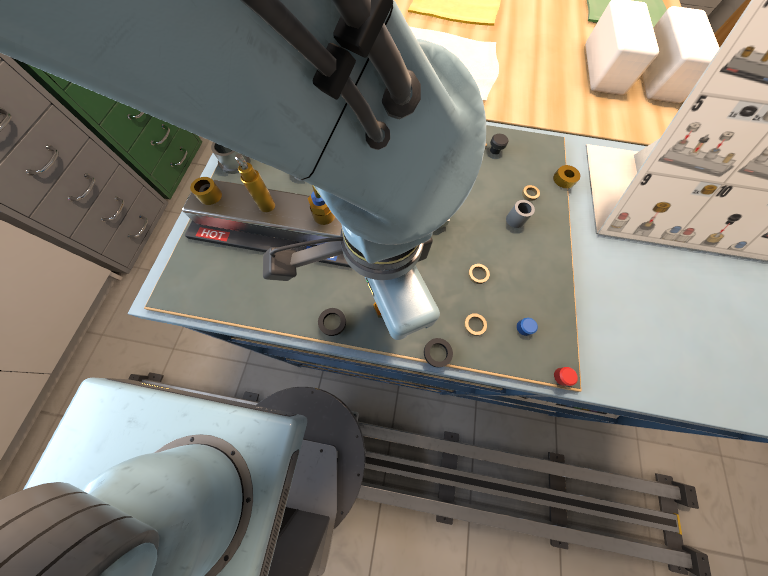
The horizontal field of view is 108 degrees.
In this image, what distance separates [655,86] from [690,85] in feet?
0.173

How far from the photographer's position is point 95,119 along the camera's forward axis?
108.5 cm

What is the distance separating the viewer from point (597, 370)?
36.8cm

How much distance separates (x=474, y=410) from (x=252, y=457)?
1.000 metres

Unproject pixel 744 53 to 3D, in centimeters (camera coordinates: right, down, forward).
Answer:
(38.3, -24.9, 29.7)

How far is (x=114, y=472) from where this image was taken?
0.921 feet

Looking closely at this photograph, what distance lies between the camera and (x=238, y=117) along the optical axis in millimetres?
60

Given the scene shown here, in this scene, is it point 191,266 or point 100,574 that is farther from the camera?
point 191,266

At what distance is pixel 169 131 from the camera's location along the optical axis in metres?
1.363

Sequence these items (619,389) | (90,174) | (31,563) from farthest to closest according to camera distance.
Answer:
1. (90,174)
2. (619,389)
3. (31,563)

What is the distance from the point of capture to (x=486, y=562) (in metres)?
0.985

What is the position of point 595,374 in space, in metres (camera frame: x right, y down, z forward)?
(0.277, 0.113, 0.366)

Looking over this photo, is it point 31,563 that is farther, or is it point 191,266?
point 191,266

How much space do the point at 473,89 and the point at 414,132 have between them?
0.041m

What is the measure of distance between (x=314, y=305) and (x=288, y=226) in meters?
0.110

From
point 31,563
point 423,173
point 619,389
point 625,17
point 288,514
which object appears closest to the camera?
point 423,173

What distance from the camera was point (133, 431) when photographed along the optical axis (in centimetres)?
38.2

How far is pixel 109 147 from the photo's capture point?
118.0 cm

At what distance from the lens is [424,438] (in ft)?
3.552

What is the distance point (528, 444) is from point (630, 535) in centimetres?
43.9

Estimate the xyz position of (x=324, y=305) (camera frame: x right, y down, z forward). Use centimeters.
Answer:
(-8.1, 2.4, 37.9)

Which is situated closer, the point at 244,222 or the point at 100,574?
the point at 100,574

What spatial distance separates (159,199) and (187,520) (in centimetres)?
164.5
